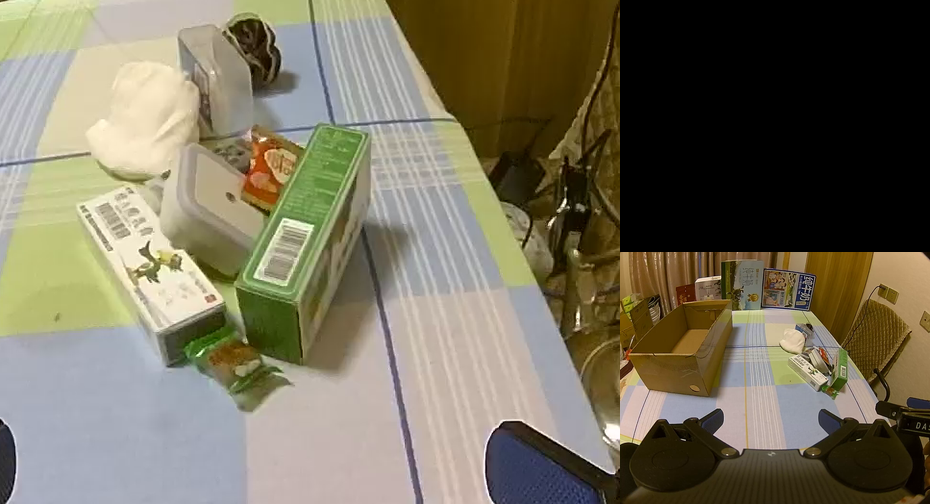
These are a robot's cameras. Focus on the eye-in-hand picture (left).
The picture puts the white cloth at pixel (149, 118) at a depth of 474 millimetres.
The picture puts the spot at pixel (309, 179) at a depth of 359 millimetres.
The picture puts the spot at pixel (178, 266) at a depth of 375 millimetres.
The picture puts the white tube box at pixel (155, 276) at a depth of 370 millimetres.
